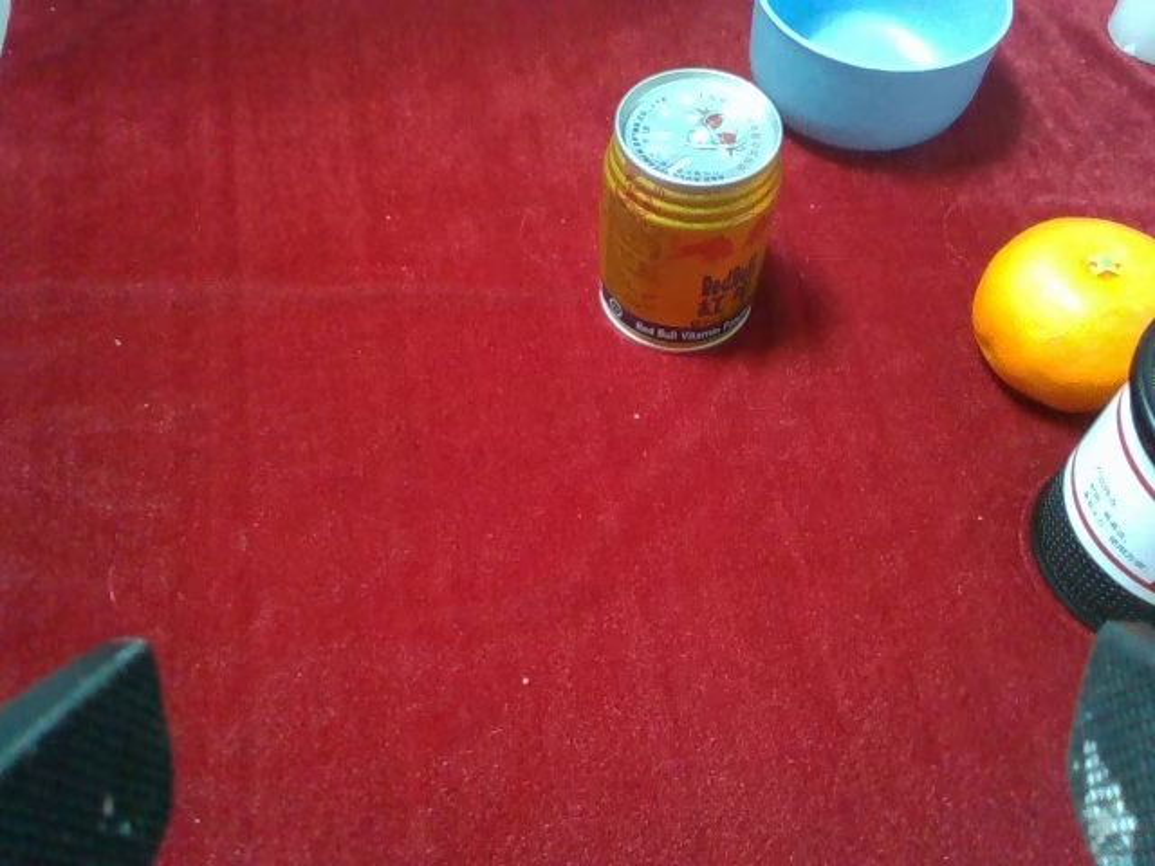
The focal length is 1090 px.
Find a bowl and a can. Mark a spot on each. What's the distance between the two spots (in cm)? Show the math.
Bowl: at (859, 73), depth ≈ 46.5 cm
Can: at (692, 166), depth ≈ 38.3 cm
Difference across the image ≈ 9.8 cm
Depth difference = 46.5 − 38.3 = 8.2 cm
Straight-line distance = √(difference across the image² + depth difference²) = √(9.8² + 8.2²) = 12.8 cm
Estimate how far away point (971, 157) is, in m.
0.510
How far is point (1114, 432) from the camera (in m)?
0.349
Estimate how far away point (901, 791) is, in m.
0.354
